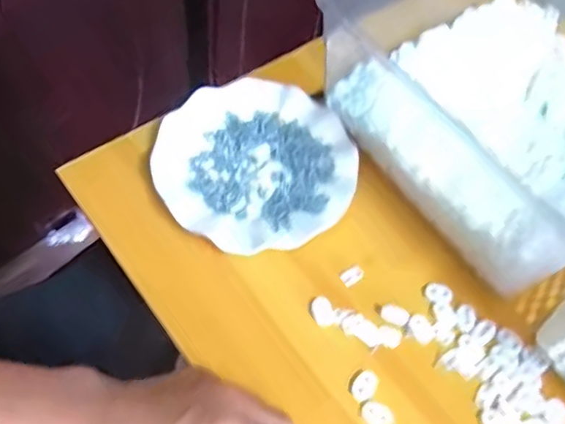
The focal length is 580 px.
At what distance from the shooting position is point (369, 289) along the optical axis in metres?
0.50

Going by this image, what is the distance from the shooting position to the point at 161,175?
0.52 m

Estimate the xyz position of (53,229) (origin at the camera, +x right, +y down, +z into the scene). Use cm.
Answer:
(-40.1, 3.1, 100.6)

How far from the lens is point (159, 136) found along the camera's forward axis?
540 mm

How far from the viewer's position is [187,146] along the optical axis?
1.809ft

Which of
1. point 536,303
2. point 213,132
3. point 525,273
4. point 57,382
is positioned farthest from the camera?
point 213,132

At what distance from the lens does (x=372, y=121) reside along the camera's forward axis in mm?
530

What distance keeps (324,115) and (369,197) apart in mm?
96

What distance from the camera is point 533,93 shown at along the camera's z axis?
0.62m

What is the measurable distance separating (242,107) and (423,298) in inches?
9.78

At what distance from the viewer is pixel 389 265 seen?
0.51m

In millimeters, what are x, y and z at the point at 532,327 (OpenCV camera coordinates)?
(208, 96, 495)

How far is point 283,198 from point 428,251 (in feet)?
0.45

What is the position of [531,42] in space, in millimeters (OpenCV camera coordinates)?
(264, -181, 633)

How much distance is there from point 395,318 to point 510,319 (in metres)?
0.10

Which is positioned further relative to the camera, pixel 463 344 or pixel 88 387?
pixel 463 344

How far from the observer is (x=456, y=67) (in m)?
0.61

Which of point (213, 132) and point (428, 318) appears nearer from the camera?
point (428, 318)

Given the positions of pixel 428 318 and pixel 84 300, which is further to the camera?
pixel 84 300

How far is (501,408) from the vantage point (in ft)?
1.49

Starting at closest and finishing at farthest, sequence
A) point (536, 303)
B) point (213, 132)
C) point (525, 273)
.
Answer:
point (525, 273)
point (536, 303)
point (213, 132)

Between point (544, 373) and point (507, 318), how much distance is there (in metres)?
0.05

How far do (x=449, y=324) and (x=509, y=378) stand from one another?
0.06 m
